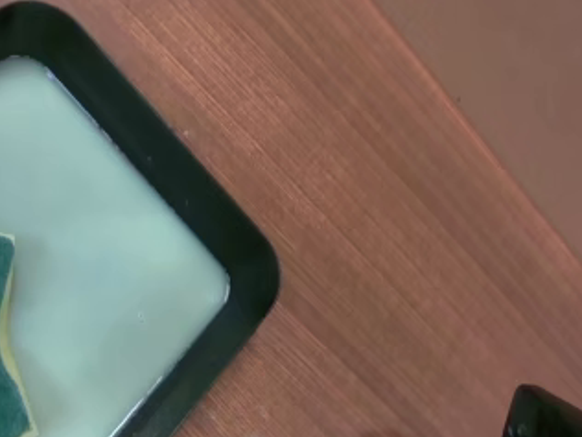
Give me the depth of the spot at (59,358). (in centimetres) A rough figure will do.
About 26 centimetres from the camera.

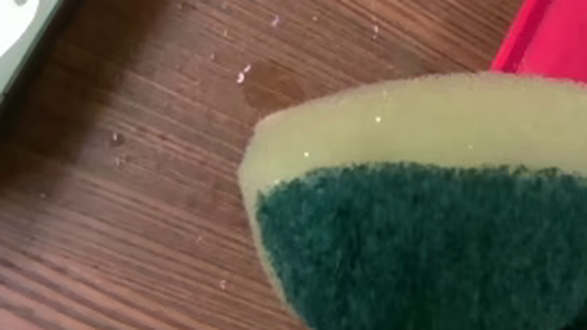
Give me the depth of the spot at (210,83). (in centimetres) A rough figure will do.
About 25 centimetres from the camera.

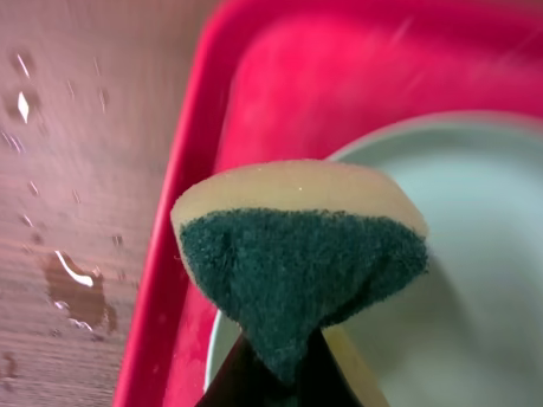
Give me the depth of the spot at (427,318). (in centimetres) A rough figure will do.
About 14 centimetres from the camera.

